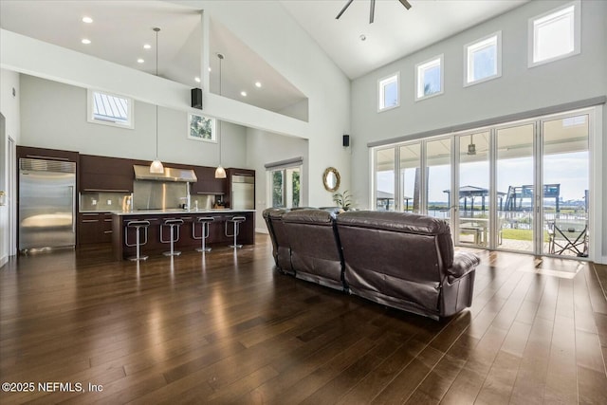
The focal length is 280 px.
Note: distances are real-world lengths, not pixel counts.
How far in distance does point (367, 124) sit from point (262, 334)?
728 centimetres

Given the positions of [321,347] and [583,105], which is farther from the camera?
[583,105]

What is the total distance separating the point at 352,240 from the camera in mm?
2877

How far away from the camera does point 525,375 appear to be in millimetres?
1729

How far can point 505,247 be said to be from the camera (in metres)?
5.83

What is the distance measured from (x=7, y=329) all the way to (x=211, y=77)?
704cm

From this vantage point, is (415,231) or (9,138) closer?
(415,231)

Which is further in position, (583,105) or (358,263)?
(583,105)

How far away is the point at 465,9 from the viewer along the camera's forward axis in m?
5.67

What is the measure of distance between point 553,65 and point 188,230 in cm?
812

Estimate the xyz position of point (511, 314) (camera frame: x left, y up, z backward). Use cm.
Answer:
(-199, -107, -265)

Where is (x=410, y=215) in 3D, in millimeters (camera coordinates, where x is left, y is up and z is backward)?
(-931, -116, -2420)

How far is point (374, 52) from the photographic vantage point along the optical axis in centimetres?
730

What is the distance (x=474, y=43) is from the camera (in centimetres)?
614

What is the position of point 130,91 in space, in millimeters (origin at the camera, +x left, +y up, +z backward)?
(2903, 1861, -4652)

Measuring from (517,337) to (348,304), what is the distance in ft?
4.63

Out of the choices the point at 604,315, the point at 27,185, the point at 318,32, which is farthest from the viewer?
the point at 318,32

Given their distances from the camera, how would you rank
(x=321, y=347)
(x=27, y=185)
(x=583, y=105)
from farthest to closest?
(x=27, y=185) > (x=583, y=105) > (x=321, y=347)

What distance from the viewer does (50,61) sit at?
400 cm

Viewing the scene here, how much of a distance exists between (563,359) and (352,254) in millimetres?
1736

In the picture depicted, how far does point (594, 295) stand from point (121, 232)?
276 inches

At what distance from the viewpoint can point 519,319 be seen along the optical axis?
8.36 ft

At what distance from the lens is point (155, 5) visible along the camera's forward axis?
4.89 metres
